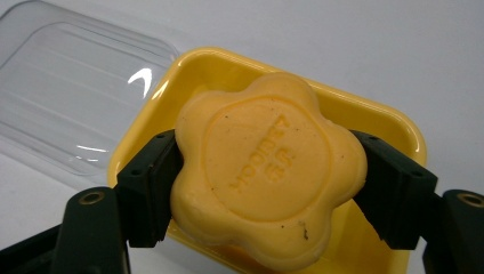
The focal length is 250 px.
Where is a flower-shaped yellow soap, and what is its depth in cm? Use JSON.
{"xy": [274, 167], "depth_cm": 6.7}
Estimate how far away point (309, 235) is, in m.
0.06
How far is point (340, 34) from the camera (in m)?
0.18
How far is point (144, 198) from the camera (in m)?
0.06
